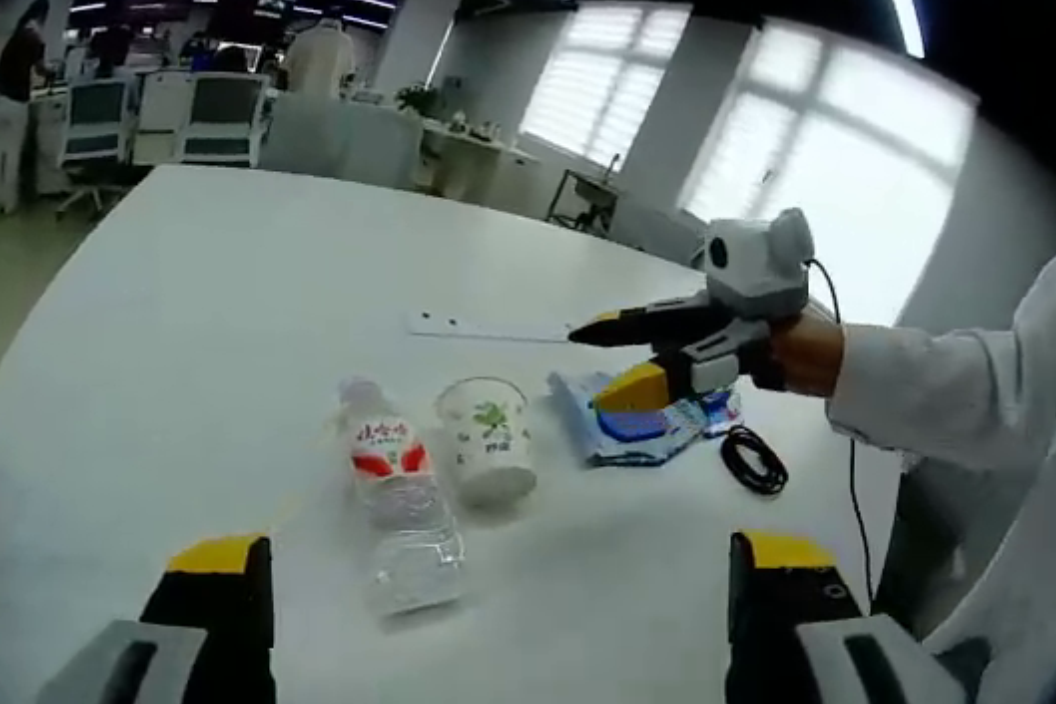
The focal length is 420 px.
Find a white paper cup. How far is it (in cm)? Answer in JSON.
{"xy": [482, 409], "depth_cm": 30.5}
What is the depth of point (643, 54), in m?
2.884
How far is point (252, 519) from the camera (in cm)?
21.8
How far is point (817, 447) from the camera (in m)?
0.650
